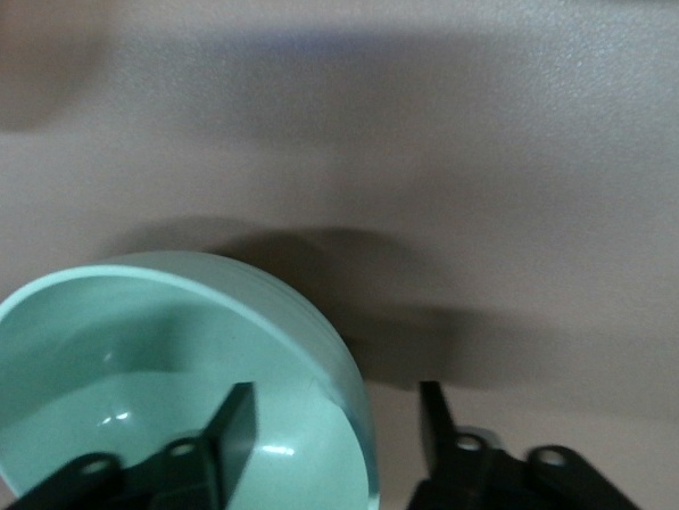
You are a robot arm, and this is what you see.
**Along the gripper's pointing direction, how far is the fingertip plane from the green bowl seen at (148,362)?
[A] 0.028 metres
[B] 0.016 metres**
[A] 0.028 metres

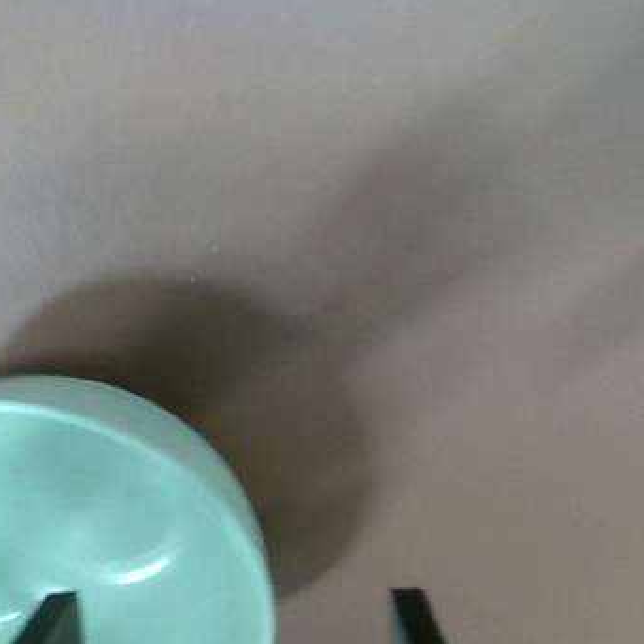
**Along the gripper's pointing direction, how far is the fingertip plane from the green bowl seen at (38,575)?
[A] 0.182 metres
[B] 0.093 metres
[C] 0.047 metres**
[B] 0.093 metres

